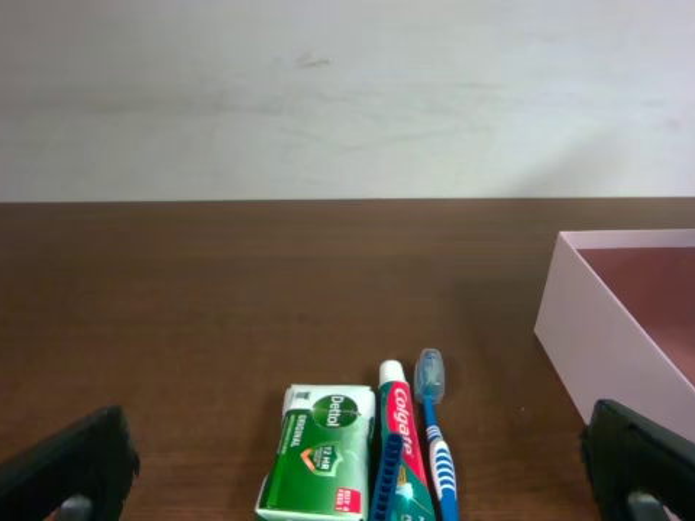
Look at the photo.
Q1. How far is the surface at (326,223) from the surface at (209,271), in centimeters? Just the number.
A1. 15.2

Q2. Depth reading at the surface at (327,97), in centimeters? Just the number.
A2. 55.4

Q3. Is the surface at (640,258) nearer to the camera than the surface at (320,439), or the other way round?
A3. surface at (320,439)

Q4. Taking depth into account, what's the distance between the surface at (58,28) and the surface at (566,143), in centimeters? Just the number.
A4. 60.2

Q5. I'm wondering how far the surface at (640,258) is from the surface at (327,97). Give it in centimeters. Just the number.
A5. 37.3

